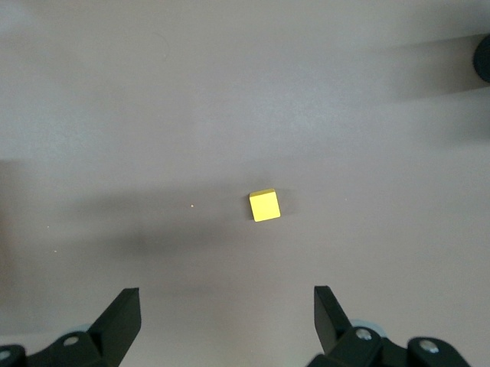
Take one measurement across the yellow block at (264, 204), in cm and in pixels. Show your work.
True size ≈ 5.3 cm
Edges: (250, 208), (278, 202)
Size in pixels = √((278 − 250)² + (208 − 202)²) = 29 px
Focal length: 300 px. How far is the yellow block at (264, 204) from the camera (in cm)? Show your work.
Distance from the camera = focal length × true size / size in pixels = 300 × 5.3 / 29 = 54.8 cm
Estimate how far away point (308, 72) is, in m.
0.56
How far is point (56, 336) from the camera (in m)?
0.66
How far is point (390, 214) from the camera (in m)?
0.59
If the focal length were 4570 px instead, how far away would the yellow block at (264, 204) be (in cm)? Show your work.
Distance from the camera = focal length × true size / size in pixels = 4570 × 5.3 / 29 = 835.2 cm
